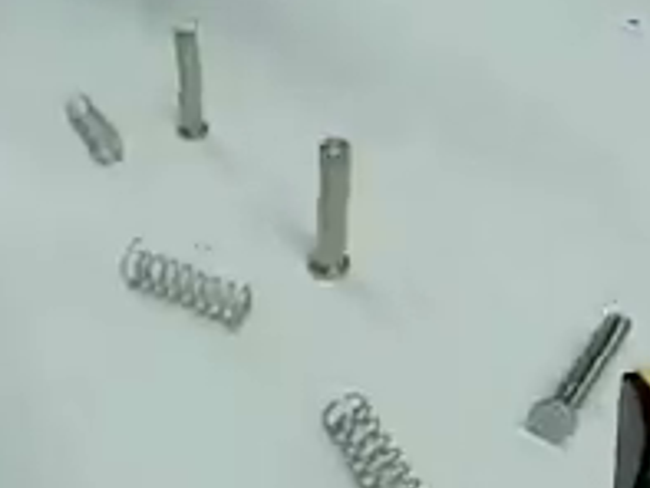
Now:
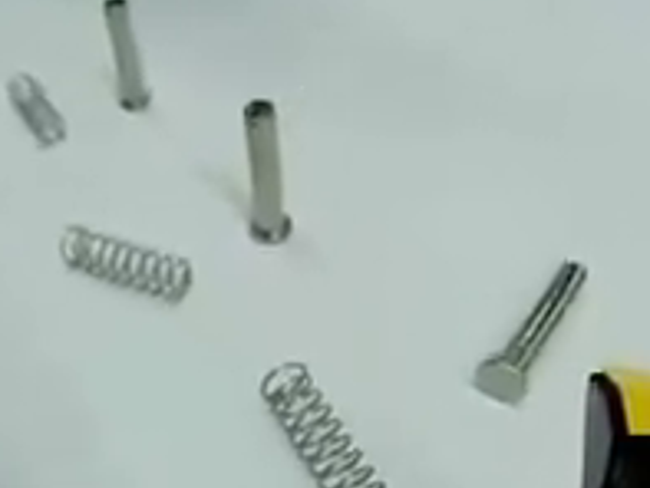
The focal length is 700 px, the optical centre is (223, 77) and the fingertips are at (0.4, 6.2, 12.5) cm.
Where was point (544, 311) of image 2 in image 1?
[590, 358]
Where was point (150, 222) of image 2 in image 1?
[209, 249]
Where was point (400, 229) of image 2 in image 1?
[454, 270]
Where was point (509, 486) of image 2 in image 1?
out of view
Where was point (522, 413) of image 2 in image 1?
[569, 453]
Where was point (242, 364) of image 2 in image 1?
[302, 392]
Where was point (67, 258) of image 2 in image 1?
[127, 277]
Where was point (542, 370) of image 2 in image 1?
[588, 414]
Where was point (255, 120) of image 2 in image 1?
[330, 157]
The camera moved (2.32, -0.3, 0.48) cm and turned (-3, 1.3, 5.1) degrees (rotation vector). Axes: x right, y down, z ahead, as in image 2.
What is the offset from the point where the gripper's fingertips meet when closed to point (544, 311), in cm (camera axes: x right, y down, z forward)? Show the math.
Same point in image 1: (590, 358)
Lens distortion: too large to triangulate
Depth by eye ≈ 20.8 cm
Right of the camera ≈ 10.8 cm
Down from the camera ≈ 7.9 cm
Offset = (right, down, depth) − fingertips = (10.8, 7.9, 20.8) − (0.4, 6.2, 12.5) = (10.4, 1.7, 8.3) cm
If I closed now, would that point be between the fingertips? no
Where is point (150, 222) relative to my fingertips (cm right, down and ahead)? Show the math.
Same point in image 1: (209, 249)
Lens distortion: small
Without the rotation = (209, 249) rotated by (3, -1.3, -5.1) degrees = (207, 212)
Shift in x = 207 − 150 = 57 px
Pixels from centre = 207 − 223 = -16 px
Depth = (focal length × move right − pixels from centre × move ahead) ÷ shift = (700 × 2.32 − (-16) × 0.48) ÷ 57 = (1624 − (-7.68)) ÷ 57 = 1631.68 ÷ 57 = 28.6 cm
Right of the camera ≈ -3.0 cm
Down from the camera ≈ 6.1 cm
Offset = (right, down, depth) − fingertips = (-3.0, 6.1, 28.6) − (0.4, 6.2, 12.5) = (-3.4, -0.1, 16.1) cm
If I closed now, would that point be between the fingertips? no
